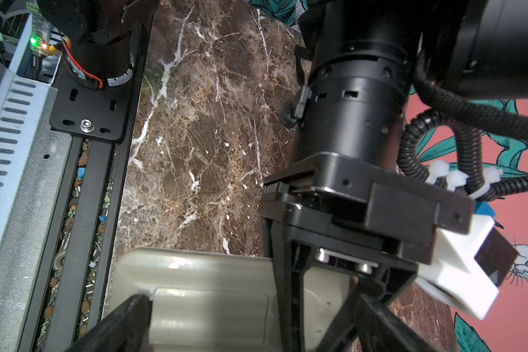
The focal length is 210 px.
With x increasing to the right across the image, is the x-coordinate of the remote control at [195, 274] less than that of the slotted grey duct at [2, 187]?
no

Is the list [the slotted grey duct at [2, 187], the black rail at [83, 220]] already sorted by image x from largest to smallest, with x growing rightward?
no

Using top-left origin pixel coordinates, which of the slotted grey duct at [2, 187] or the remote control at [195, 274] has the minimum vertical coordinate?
the slotted grey duct

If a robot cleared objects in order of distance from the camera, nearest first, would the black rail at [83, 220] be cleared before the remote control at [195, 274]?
no

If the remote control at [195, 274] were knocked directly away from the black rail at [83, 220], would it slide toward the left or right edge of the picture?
right

